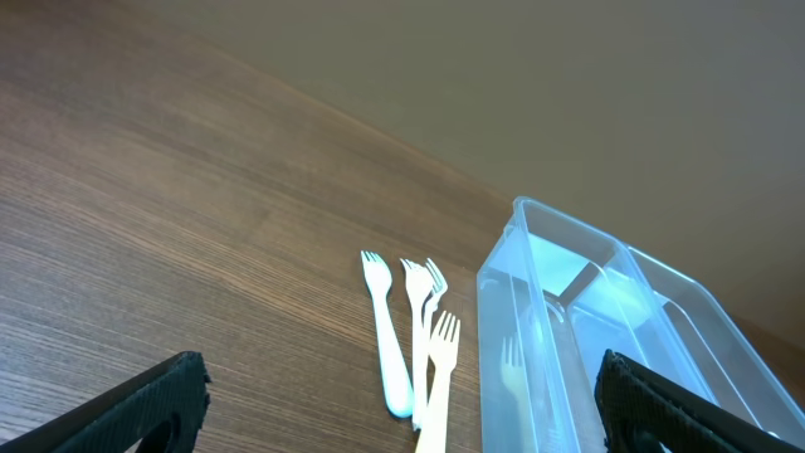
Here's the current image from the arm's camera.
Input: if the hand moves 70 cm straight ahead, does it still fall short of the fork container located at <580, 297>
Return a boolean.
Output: False
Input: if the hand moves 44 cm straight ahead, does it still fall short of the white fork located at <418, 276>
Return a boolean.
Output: False
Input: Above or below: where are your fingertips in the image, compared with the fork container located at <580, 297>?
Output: In the image, the fingertips are below the fork container located at <580, 297>.
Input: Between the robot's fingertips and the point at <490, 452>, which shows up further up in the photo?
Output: The robot's fingertips are further up in the photo.
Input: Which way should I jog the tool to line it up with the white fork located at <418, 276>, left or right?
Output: The lateral correction needed for the white fork located at <418, 276> is to the right.
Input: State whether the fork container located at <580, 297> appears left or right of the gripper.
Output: The lateral correction needed for the fork container located at <580, 297> is to the right.
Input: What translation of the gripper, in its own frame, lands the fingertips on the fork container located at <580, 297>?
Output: Measured from the fingertips in gripper coordinates, the fork container located at <580, 297> lies 20.3 cm to the right, 20.5 cm down and 31.4 cm forward.
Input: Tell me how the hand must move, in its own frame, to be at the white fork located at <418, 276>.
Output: In the tool frame, the offset from the fingertips to the white fork located at <418, 276> is 1.3 cm to the right, 13.1 cm down and 24.4 cm forward.
